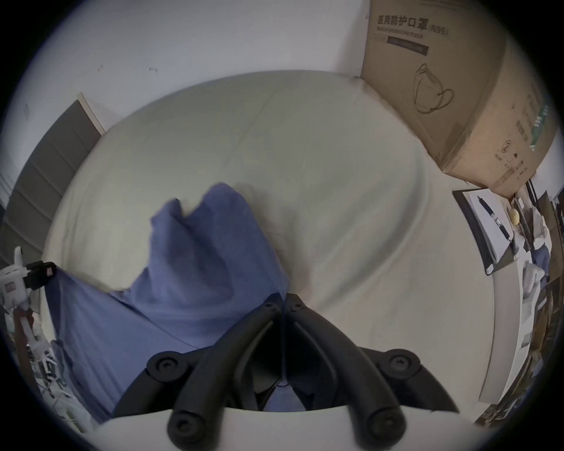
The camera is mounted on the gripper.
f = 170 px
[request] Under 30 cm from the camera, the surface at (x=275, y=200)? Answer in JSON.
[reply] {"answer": true}
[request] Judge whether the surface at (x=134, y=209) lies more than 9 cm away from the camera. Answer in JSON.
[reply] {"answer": true}
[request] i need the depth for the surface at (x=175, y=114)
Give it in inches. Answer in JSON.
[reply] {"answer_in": 13.4}
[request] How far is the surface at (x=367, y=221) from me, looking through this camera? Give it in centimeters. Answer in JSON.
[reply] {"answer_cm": 17.3}
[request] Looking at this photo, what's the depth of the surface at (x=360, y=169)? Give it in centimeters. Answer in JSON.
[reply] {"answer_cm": 20.8}
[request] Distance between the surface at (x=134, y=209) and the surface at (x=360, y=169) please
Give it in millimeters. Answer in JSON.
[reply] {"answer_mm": 350}
